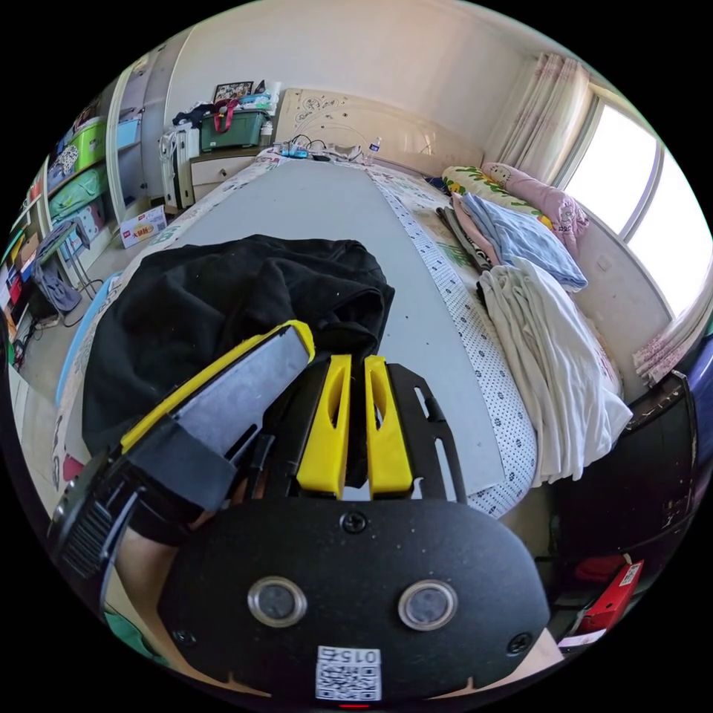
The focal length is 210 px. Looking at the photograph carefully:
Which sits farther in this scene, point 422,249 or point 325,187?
point 325,187

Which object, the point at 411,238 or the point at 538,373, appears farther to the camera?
the point at 411,238

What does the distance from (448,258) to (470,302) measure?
0.241 meters

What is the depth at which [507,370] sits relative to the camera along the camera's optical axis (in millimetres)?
377

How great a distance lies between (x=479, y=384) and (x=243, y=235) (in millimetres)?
579

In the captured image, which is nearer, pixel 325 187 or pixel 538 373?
pixel 538 373

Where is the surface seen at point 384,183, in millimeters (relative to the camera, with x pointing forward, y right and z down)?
(1137, 175, -1251)

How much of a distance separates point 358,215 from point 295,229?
0.843 ft

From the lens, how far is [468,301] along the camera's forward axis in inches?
18.38

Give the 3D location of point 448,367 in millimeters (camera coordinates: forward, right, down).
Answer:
(320, 144, 7)

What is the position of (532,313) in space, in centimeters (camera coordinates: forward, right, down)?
(38.4, 40.7, -11.5)

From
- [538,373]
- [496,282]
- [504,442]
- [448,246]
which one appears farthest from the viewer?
[448,246]

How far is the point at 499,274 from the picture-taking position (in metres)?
0.483

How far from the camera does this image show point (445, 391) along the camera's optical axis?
291 millimetres

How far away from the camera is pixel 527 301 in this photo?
398 mm

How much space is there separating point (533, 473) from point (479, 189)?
202.8 centimetres

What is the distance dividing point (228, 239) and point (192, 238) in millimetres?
106

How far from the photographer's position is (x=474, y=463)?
0.238 metres

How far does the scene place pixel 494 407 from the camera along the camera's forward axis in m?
0.308

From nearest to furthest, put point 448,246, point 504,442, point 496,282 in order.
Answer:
1. point 504,442
2. point 496,282
3. point 448,246

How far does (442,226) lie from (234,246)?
0.864m

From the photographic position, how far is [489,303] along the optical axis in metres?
0.470

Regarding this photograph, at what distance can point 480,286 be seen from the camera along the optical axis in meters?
0.508
